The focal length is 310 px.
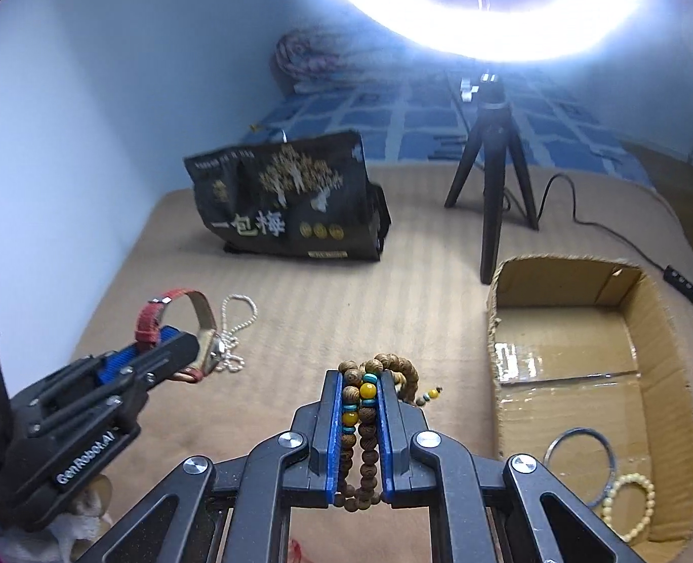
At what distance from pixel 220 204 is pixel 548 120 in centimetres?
73.1

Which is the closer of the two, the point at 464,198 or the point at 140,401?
the point at 140,401

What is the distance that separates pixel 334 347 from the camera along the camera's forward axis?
0.945 feet

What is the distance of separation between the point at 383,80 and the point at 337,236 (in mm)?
822

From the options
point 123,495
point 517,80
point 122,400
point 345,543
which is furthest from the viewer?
point 517,80

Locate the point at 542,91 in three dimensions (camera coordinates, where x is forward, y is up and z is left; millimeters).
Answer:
(720, 631, -622)

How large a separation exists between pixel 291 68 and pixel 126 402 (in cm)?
107.5

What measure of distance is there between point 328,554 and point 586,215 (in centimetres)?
48.4

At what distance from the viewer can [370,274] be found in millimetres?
337

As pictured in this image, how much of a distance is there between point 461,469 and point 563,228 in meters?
0.380

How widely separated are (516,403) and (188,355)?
0.238 meters

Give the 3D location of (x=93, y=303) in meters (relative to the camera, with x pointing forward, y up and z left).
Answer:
(0.428, -0.030, 0.462)

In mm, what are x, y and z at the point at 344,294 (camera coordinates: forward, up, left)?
(327, -14, 2)

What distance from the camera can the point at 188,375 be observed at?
17.0 cm

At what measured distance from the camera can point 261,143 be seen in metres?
0.286

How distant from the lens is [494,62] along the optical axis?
0.612 feet

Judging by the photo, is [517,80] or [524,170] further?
[517,80]

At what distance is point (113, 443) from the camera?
8.3 centimetres

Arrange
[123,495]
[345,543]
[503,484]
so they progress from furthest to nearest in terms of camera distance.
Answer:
1. [123,495]
2. [345,543]
3. [503,484]

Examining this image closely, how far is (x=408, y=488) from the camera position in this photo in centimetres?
6.3

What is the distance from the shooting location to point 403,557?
0.512 feet

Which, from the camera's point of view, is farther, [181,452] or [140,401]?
[181,452]

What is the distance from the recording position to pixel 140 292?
1.355 feet
